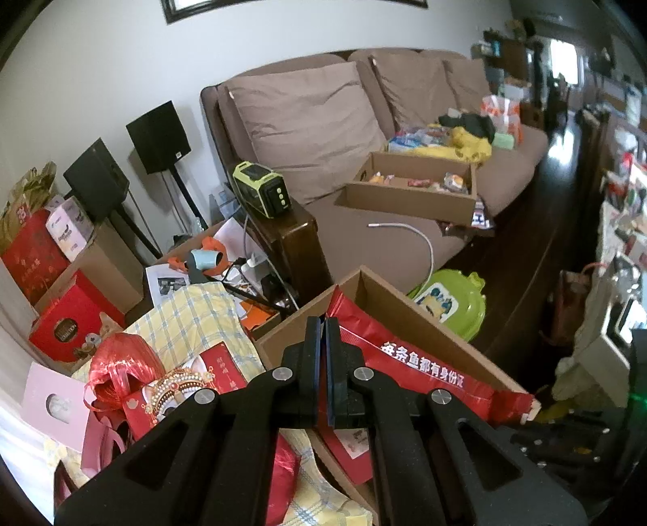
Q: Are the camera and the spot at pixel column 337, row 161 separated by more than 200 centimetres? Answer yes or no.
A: No.
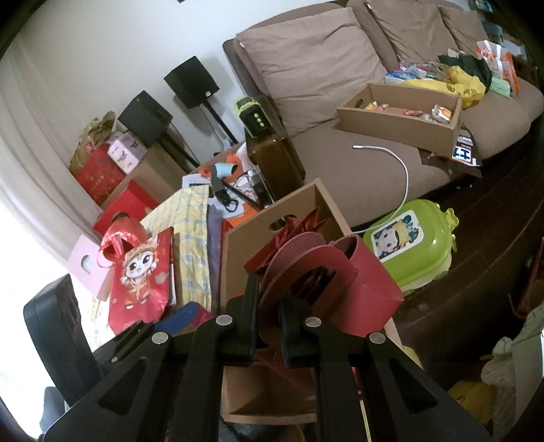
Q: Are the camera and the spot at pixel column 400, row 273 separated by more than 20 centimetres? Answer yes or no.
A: Yes.
